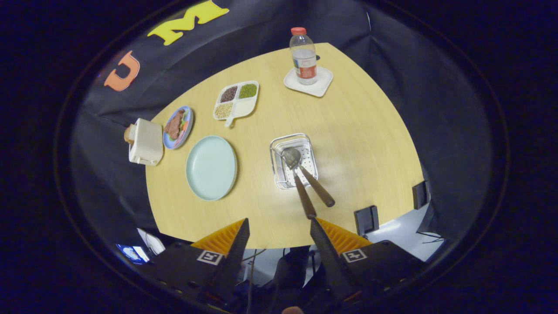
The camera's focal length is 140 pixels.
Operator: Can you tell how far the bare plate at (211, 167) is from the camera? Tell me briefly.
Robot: Depth: 383mm.
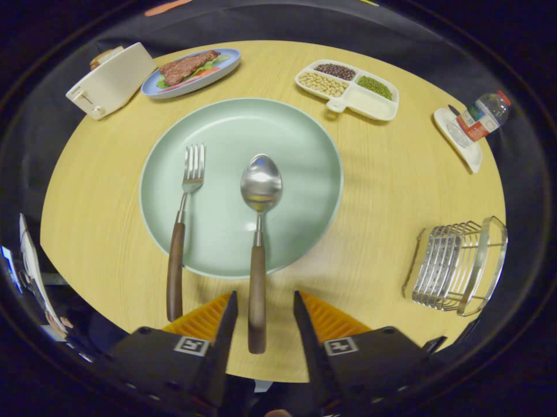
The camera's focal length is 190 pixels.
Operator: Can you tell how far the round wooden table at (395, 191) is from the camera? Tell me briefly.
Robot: Depth: 186mm.
